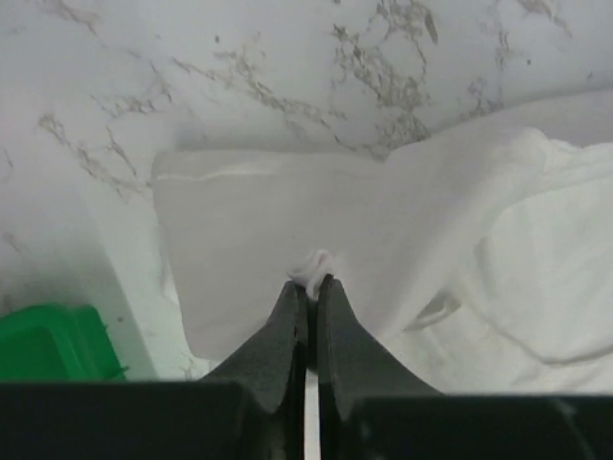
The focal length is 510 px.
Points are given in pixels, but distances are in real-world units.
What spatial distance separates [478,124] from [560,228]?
84 mm

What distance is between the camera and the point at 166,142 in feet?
1.106

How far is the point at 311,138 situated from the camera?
12.94 inches

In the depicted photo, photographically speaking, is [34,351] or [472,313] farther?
[34,351]

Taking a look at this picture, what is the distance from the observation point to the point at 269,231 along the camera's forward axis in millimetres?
339

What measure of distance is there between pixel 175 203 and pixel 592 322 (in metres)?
0.283

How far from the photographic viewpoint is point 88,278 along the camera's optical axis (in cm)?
35.2

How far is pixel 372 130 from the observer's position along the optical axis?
325mm

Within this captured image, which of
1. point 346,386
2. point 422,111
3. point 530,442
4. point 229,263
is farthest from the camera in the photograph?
point 229,263

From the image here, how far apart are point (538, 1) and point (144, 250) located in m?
0.298

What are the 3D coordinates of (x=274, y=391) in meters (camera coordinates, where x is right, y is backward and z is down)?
(-0.005, -0.074, 0.023)

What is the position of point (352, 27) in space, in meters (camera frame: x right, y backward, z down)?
(0.029, -0.319, -0.127)

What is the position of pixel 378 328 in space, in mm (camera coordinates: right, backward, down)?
(39, -276, 53)

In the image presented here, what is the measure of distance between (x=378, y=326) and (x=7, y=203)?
265 mm

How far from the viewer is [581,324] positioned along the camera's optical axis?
322mm

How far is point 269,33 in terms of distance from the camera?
1.061ft

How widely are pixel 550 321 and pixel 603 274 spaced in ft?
0.147

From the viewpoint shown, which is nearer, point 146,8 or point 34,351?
point 146,8

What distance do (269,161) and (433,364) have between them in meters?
0.172

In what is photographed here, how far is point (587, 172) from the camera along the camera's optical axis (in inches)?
12.19

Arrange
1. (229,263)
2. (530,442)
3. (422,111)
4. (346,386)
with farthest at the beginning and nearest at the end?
1. (229,263)
2. (422,111)
3. (346,386)
4. (530,442)

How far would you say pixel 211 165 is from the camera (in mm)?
336

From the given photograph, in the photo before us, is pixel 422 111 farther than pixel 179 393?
Yes
